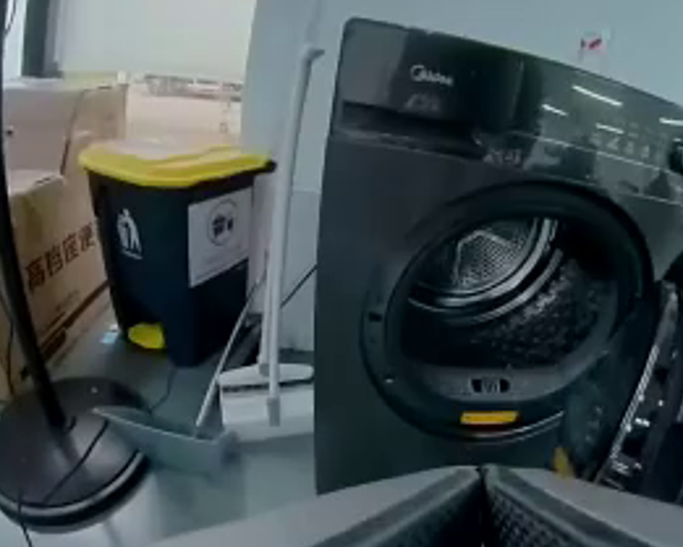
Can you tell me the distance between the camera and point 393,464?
2.345 feet

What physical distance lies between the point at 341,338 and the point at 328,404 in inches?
5.39

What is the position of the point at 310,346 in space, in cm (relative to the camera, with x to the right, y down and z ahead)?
(-10.5, 23.4, 130.8)

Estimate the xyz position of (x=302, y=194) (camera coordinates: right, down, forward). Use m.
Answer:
(-0.110, -0.212, 1.106)

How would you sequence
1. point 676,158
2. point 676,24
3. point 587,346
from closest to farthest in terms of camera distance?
1. point 676,158
2. point 587,346
3. point 676,24

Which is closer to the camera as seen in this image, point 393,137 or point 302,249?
point 393,137

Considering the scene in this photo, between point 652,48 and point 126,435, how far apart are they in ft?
6.17

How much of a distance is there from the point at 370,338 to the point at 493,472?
498 millimetres

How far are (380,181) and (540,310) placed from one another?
39.3 cm

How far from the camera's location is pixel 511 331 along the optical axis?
66.6cm

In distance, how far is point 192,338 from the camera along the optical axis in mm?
1159

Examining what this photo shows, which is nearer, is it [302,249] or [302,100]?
[302,100]

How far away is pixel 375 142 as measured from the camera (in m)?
0.46

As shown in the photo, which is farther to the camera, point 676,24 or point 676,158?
point 676,24

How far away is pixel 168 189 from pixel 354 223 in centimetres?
62.1

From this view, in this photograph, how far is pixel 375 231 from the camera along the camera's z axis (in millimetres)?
510

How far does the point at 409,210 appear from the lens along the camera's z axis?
48.9 cm

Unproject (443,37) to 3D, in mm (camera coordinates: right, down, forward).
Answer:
(101, -271, 403)

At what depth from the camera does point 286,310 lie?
125.6 cm

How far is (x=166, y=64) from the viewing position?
4.773 ft

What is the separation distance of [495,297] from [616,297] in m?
0.21

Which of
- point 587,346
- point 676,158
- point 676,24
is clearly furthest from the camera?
point 676,24

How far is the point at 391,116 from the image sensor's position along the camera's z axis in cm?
44.5
